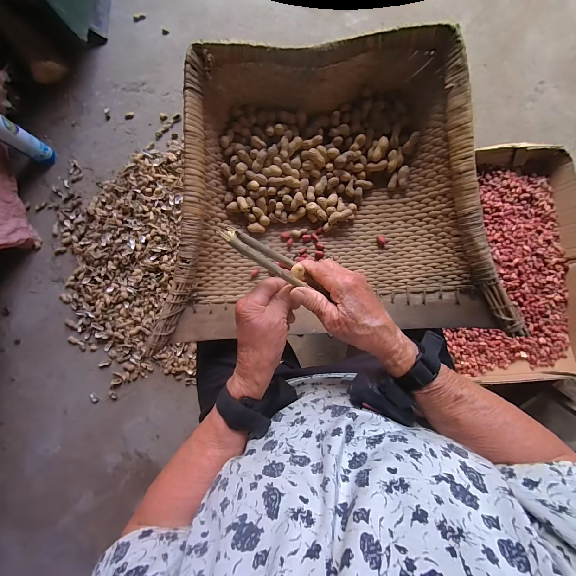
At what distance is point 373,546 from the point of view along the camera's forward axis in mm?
170

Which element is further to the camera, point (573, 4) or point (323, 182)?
point (573, 4)

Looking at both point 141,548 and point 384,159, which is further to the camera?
point 384,159

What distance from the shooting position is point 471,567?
0.155m

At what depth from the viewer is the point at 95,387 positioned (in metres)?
0.798

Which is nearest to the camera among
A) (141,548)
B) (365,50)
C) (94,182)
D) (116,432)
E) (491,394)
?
(141,548)

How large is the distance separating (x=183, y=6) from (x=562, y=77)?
1.128 metres

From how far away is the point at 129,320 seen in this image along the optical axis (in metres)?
0.805

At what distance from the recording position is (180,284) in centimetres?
39.1

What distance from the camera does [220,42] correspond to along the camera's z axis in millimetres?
358

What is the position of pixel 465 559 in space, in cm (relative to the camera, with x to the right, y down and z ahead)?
(10.4, 16.0, 15.9)

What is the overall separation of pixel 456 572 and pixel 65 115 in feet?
4.321

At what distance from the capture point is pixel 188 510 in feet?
0.832

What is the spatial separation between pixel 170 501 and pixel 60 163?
3.573 feet

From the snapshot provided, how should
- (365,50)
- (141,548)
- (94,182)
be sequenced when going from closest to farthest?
(141,548) → (365,50) → (94,182)

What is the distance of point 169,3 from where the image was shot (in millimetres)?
858

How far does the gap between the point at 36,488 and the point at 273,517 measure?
1.039 metres

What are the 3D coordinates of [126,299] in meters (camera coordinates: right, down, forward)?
(-0.480, 0.035, 0.805)

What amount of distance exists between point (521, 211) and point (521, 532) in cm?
76.9

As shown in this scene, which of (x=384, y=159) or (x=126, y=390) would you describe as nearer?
(x=384, y=159)

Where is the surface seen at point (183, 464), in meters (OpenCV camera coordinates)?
(-0.104, 0.177, 0.271)

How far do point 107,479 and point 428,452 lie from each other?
931mm

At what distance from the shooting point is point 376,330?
26.7 cm
